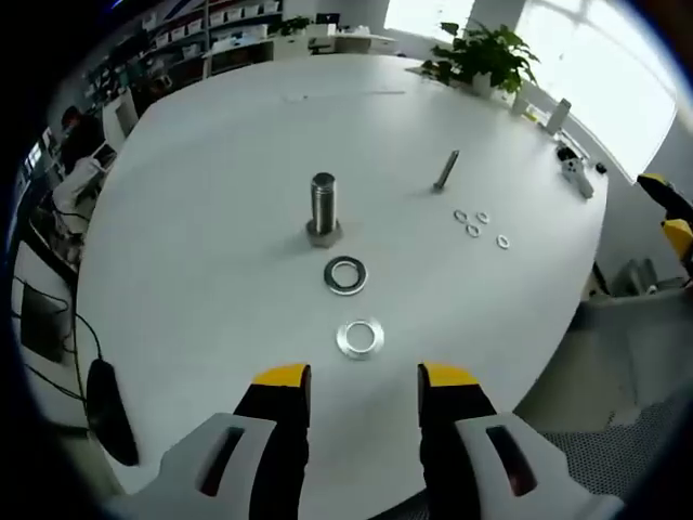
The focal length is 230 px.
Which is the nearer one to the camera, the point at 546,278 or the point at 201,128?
the point at 546,278

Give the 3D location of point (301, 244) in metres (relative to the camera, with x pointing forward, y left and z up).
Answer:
(0.203, 0.054, 0.019)

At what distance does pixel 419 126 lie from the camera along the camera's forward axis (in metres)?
0.355

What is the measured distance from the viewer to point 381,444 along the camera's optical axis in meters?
0.131

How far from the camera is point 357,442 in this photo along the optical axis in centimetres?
13.0

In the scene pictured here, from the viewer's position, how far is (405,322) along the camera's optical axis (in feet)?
0.592

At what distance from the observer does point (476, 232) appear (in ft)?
0.790

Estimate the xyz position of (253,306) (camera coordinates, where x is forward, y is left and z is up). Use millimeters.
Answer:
(170, 87, -33)

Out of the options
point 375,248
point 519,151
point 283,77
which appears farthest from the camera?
point 283,77

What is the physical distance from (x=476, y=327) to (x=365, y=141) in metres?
0.281

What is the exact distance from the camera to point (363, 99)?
39.3cm

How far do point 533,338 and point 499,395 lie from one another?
7.7 centimetres

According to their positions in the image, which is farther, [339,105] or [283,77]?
[283,77]

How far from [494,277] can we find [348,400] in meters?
0.185

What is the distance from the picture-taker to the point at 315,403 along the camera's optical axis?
14.2cm

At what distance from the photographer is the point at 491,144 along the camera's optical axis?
1.249 feet

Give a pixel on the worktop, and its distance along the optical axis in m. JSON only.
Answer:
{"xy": [195, 249], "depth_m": 0.185}

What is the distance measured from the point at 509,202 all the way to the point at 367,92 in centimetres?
38.9
